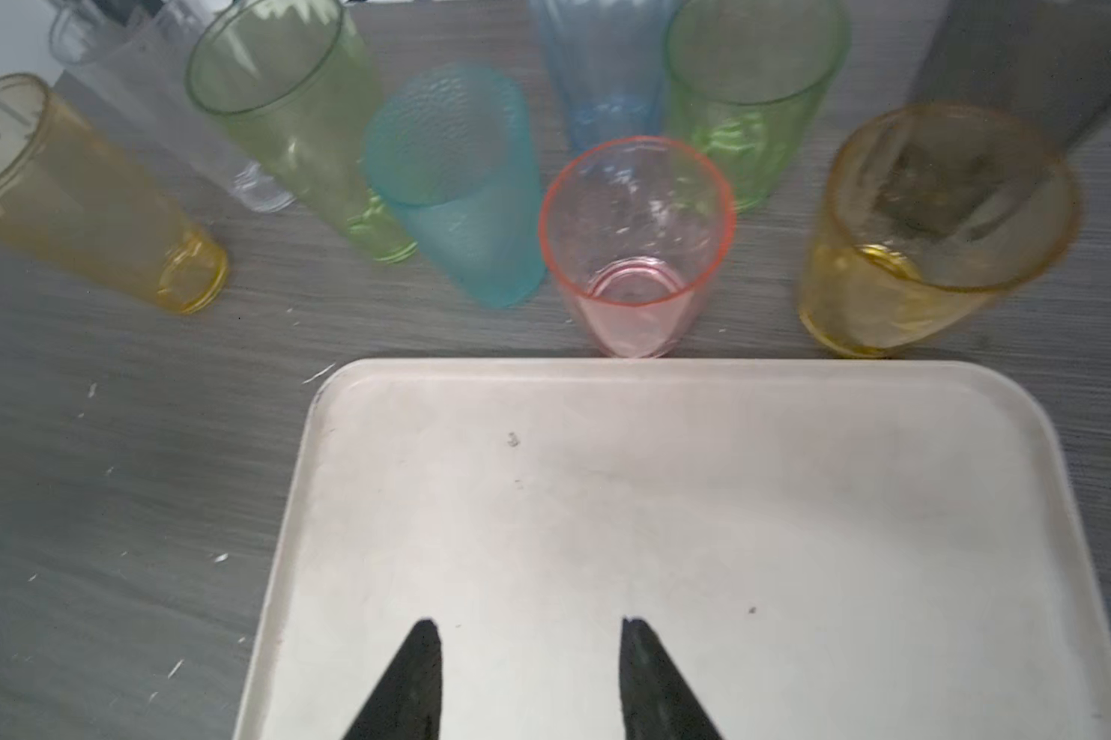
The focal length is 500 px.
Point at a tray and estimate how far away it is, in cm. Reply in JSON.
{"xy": [739, 509], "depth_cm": 25.3}
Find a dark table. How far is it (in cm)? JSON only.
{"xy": [38, 430], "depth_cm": 37.8}
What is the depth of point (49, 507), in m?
0.351
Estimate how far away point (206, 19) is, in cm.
28.7
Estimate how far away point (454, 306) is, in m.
0.336
